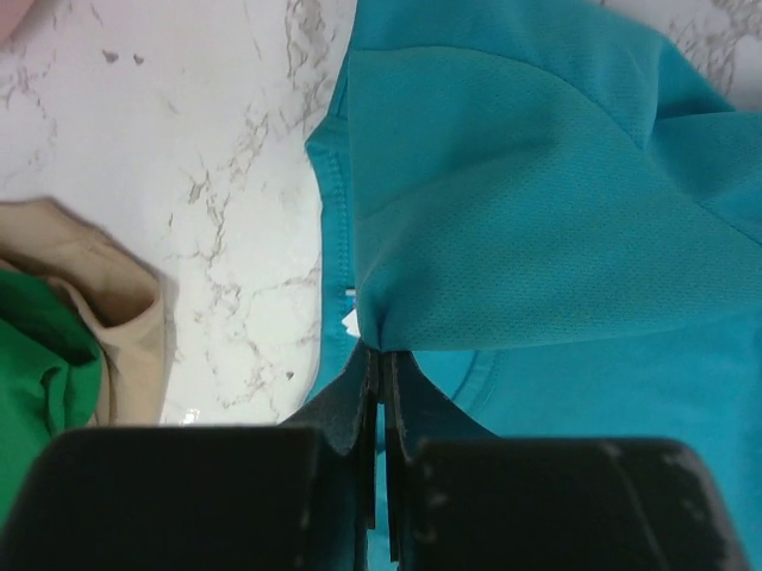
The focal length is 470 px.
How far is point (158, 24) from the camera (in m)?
0.20
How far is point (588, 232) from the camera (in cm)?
13.8
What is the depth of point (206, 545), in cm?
2.9
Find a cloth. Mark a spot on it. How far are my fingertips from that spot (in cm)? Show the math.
Where the fingertips would meet: at (382, 345), depth ≈ 14.9 cm
Cloth: at (114, 296), depth ≈ 24.8 cm
Ahead = object depth - fingertip depth = 24.8 - 14.9 = 9.9 cm
Right of the fingertips ≈ -14.5 cm
Down from the fingertips ≈ -1.4 cm
Total distance = sqrt(ahead^2 + right^2 + down^2) = sqrt(9.9^2 + (-14.5)^2 + (-1.4)^2) = 17.6 cm
